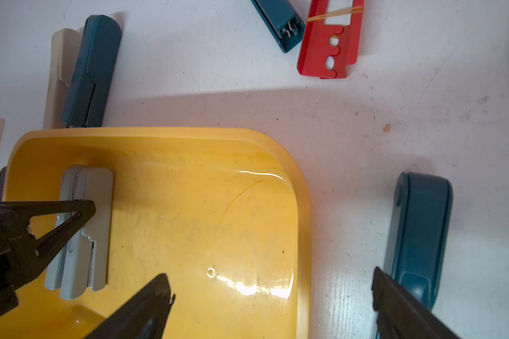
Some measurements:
<question>fingertips—the yellow plastic tray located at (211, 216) distance?
A: 14.7 cm
B: 8.0 cm</question>
<answer>A</answer>
